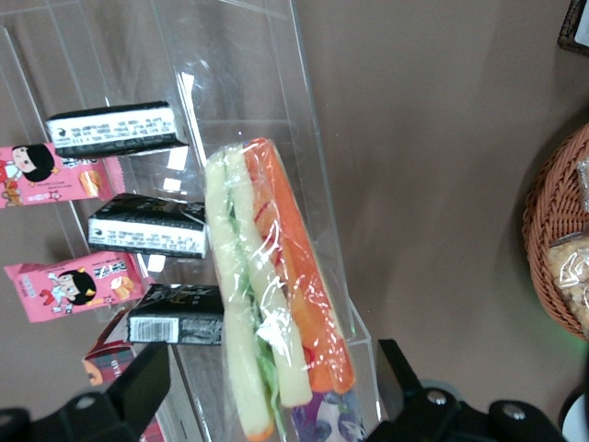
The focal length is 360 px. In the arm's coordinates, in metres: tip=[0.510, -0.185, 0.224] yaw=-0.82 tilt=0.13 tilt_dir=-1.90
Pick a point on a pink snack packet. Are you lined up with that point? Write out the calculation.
Pink snack packet: at (103, 278)
Where the gripper would land: (276, 343)
Gap right in the picture ≈ -0.155 m
Gap up in the picture ≈ -0.031 m, ignoring height (the point only appears above the landing spot because of the viewpoint)
Picture right, in the arm's axes = (cos(yaw), sin(yaw)) = (cos(-0.82), sin(-0.82)) = (0.682, -0.731)
Picture up, in the arm's axes = (-sin(yaw), cos(yaw)) = (0.731, 0.682)
Move = gap right × picture right + gap up × picture up = -0.155 × (0.682, -0.731) + (-0.031) × (0.731, 0.682) = (-0.128, 0.092) m
Goal = tip + move = (0.510, -0.185) + (-0.128, 0.092) = (0.382, -0.093) m
Length of the move = √((-0.128)² + 0.092²) = 0.158 m
Lined up (within 0.02 m)? 0.158 ≥ 0.02, so no
